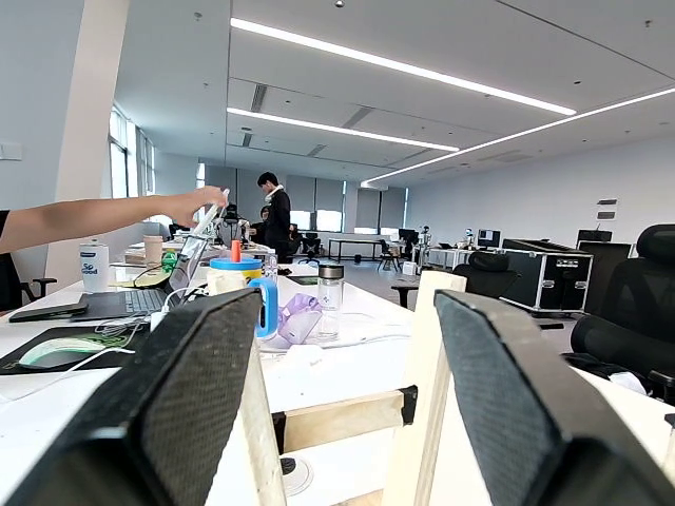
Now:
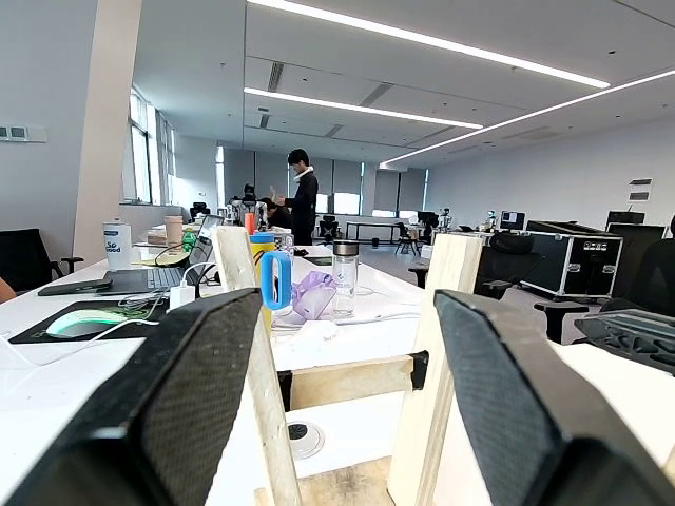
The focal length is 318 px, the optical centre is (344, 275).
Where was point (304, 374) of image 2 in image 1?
[298, 416]
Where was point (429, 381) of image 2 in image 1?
[419, 414]
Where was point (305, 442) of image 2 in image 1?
[294, 476]
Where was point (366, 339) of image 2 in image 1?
[352, 364]
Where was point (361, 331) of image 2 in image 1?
[347, 355]
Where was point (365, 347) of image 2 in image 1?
[351, 372]
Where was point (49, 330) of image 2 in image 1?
[22, 360]
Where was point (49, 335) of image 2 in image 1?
[22, 366]
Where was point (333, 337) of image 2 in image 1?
[319, 362]
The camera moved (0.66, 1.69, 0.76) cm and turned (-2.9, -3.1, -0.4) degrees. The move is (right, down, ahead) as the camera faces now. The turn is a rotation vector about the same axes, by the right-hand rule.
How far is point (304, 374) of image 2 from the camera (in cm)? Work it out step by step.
In image 1: (298, 416)
Lens distortion: small
Corrected for the turn = (298, 416) rotated by (2.9, 3.1, 0.4) degrees = (315, 396)
Disparity in y = 396 - 374 = 22 px
Pixels from centre = 396 - 275 = 121 px
Depth = (focal length * move down - pixels from centre * move ahead) / disparity = (318 * 1.69 - 121 * 0.76) / 22 = (537.42 - 91.96) / 22 = 445.46 / 22 = 20.2 cm
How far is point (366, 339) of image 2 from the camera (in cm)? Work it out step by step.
In image 1: (352, 364)
Lens distortion: small
Corrected for the turn = (352, 364) rotated by (2.9, 3.1, 0.4) degrees = (368, 347)
Disparity in y = 347 - 339 = 8 px, too small to triangulate
Estimated depth: about 64.0 cm
